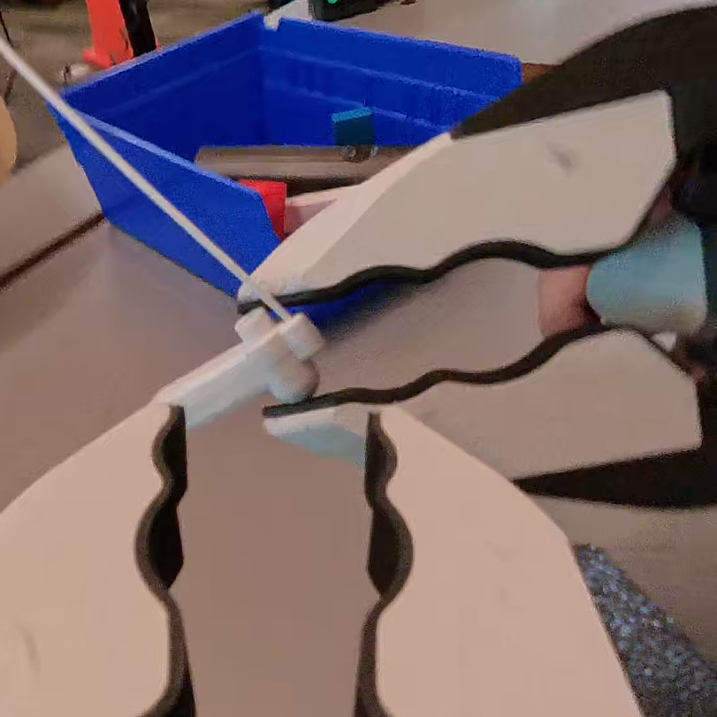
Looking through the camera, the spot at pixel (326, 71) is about 24.7 inches away.
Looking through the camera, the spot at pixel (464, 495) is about 4.0 inches away.
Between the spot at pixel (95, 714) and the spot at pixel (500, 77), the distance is 20.0 inches.
